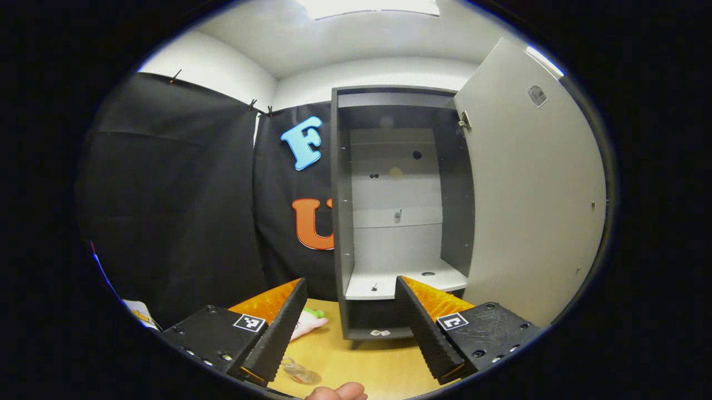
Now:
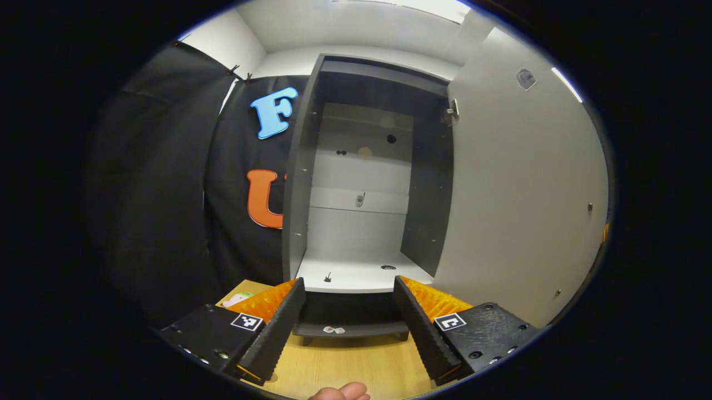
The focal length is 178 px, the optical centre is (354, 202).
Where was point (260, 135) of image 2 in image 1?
[297, 167]
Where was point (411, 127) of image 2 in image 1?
[433, 140]
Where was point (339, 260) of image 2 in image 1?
[385, 271]
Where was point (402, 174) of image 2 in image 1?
[432, 186]
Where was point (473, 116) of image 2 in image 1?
[480, 127]
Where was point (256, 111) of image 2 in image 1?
[287, 144]
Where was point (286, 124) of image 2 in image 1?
[318, 153]
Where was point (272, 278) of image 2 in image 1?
[329, 293]
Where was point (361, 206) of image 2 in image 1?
[400, 221]
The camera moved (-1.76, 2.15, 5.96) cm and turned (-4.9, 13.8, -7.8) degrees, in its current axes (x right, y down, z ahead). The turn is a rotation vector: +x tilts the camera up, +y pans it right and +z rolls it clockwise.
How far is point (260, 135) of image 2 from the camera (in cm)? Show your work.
Match in image 1: (297, 167)
Lens distortion: too large to triangulate
Depth by eye ≈ 68.9 cm
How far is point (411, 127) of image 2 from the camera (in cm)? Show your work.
Match in image 1: (433, 140)
Lens distortion: too large to triangulate
Depth by eye ≈ 56.0 cm
